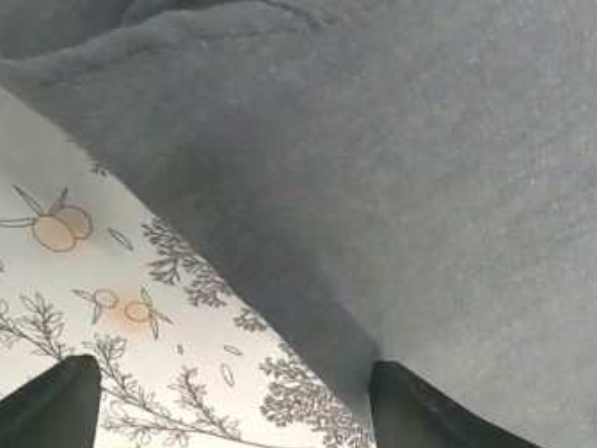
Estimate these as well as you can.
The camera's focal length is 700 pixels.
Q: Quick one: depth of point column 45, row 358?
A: 185 mm
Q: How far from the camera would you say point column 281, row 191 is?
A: 143 mm
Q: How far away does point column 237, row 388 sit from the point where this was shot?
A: 196 mm
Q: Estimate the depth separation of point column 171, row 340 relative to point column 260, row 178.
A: 43 mm
